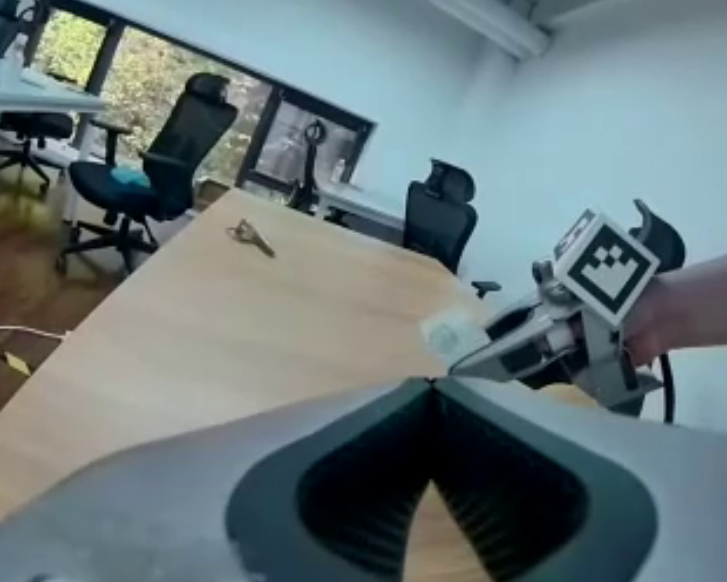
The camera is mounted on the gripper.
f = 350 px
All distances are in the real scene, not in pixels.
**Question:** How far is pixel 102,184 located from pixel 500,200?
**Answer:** 2.26 m

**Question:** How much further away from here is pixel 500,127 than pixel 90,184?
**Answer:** 0.99 m

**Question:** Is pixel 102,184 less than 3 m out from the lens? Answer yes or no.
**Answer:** yes

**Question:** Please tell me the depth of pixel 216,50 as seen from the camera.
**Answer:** 2.32 m

